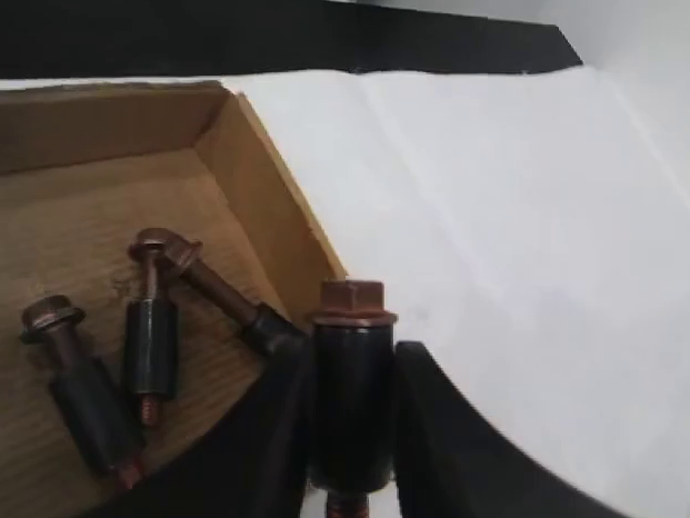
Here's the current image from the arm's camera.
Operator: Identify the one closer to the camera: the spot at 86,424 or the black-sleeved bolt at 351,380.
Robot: The black-sleeved bolt at 351,380
